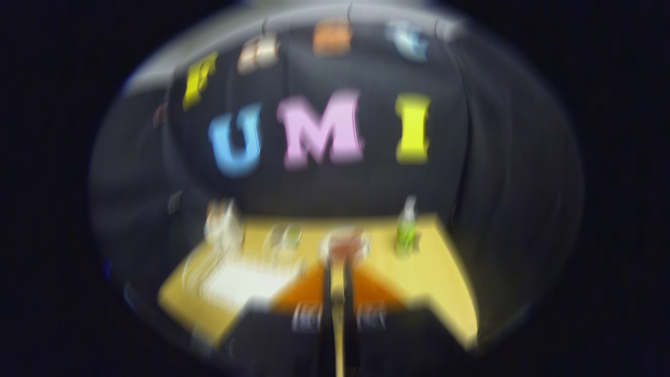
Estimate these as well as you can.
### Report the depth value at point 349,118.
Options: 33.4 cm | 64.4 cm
64.4 cm

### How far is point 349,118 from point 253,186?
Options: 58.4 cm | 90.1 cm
58.4 cm

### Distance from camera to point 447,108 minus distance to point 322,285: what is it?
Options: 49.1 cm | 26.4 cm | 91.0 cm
49.1 cm

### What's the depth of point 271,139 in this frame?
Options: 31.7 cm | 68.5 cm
68.5 cm

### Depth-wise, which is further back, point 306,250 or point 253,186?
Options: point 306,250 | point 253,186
point 253,186

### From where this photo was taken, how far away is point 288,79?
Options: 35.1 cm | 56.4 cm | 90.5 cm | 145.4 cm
56.4 cm

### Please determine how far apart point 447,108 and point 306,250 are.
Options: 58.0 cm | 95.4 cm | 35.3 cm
95.4 cm

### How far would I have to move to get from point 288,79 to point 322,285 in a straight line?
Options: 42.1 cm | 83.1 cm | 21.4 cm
83.1 cm

